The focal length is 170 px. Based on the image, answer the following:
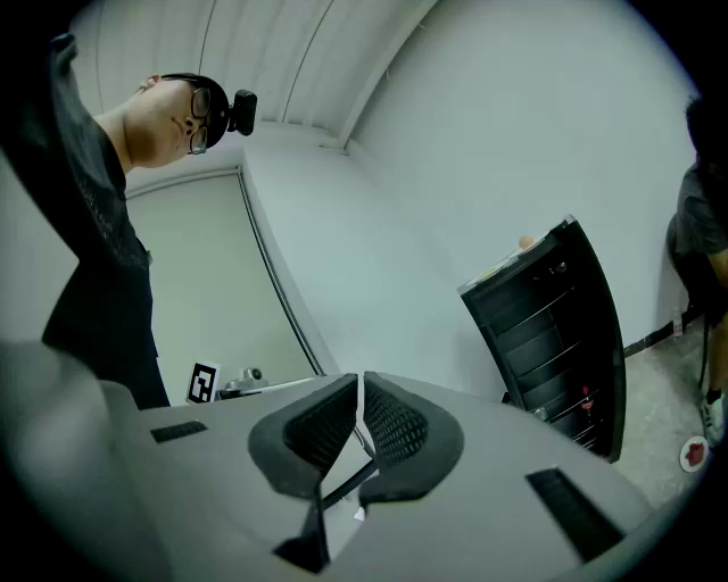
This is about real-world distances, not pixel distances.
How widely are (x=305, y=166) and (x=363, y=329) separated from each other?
1.134 metres

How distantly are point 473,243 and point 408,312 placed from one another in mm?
638

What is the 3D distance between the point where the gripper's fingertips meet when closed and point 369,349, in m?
0.585

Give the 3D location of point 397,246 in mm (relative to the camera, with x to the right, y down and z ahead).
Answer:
(207, -282, 1067)

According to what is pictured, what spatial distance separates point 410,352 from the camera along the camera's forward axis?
0.757 m

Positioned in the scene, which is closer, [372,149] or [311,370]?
[311,370]

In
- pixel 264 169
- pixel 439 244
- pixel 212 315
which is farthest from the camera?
pixel 439 244

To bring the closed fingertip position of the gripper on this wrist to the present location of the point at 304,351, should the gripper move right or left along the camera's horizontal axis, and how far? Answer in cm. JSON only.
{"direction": "left", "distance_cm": 25.4}

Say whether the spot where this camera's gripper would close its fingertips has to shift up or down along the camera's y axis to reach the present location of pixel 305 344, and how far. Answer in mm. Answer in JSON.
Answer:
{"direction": "down", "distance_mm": 182}

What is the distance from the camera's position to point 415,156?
3.365ft

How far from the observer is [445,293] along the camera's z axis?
1114mm

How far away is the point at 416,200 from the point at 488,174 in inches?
20.32

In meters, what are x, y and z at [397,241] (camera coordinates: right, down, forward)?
(0.212, -0.319, 1.092)

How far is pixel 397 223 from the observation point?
1201mm

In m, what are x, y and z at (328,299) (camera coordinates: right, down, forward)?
(-0.146, 0.038, 0.666)

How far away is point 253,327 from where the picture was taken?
2.050 feet

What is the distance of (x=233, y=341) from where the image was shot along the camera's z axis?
1.848 ft

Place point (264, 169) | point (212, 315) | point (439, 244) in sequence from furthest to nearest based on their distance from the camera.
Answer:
point (439, 244) → point (264, 169) → point (212, 315)

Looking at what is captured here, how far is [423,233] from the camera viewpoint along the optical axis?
47.17 inches

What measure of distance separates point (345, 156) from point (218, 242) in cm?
133.4

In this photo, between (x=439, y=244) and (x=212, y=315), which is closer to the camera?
(x=212, y=315)

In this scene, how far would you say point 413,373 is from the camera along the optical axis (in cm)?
71.7

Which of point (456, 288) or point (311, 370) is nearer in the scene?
point (311, 370)

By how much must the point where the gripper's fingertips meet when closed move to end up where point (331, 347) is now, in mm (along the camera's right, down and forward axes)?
(-113, 152, 483)

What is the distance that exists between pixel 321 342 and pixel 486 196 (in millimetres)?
1187

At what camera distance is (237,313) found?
61.4 cm

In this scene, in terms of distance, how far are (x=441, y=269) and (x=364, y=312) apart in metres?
0.758
